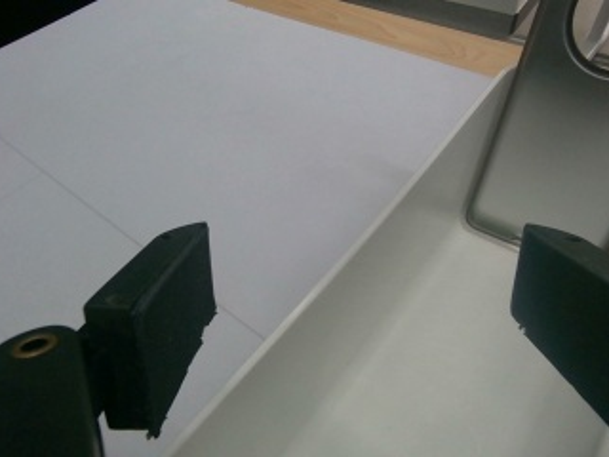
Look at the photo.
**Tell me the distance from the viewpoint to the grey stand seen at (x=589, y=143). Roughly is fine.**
about 8 inches

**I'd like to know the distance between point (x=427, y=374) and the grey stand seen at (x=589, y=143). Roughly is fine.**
about 6 inches

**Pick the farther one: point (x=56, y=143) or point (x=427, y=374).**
point (x=56, y=143)

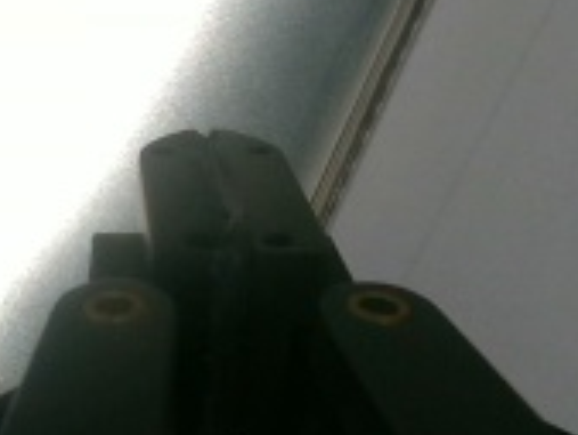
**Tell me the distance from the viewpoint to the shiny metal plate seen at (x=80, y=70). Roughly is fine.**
about 4 inches

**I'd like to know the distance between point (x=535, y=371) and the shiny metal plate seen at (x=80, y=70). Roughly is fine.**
about 3 inches

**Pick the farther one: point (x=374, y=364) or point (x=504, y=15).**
point (x=504, y=15)

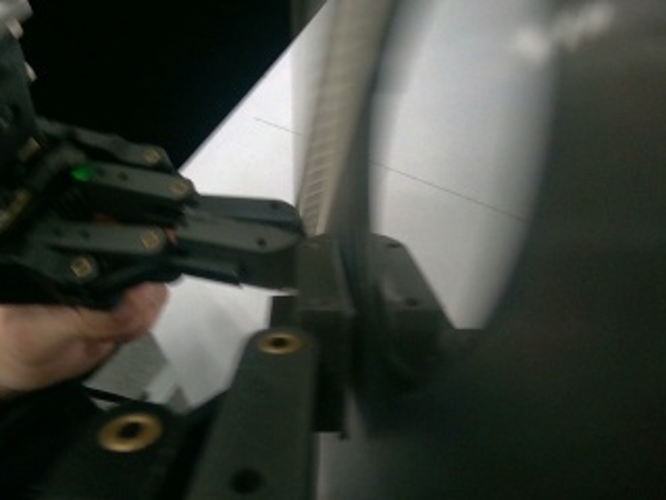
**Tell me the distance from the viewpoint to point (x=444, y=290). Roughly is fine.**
about 9 inches

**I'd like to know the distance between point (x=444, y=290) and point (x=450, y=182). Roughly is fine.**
about 3 inches

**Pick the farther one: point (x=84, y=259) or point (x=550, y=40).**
point (x=550, y=40)

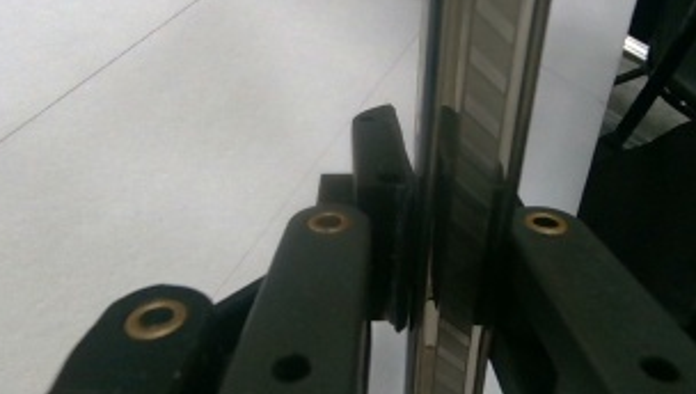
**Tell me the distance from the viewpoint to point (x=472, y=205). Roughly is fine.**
about 3 inches

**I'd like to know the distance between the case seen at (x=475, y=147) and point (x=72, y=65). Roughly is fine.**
about 7 inches

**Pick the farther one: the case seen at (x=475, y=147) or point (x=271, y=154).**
point (x=271, y=154)

